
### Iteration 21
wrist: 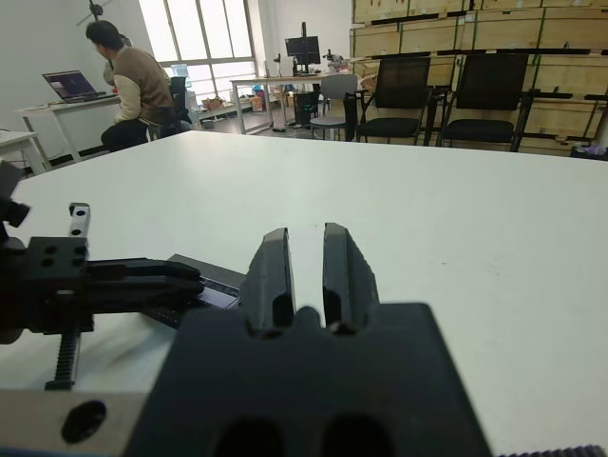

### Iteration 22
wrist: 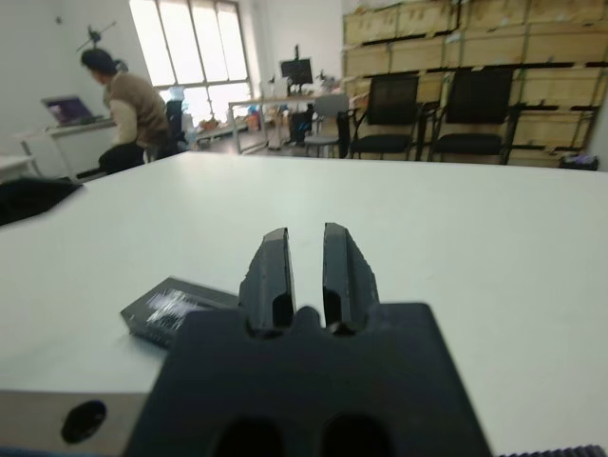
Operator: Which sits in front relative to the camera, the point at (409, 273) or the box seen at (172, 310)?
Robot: the box seen at (172, 310)
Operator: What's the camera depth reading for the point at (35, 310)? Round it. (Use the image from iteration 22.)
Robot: approx. 29 centimetres
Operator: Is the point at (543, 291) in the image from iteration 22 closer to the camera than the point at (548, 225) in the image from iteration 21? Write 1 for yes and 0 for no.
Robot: 1
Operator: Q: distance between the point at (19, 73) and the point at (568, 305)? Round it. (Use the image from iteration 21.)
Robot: approx. 415 centimetres
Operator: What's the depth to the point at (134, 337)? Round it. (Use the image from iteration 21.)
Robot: approx. 23 centimetres
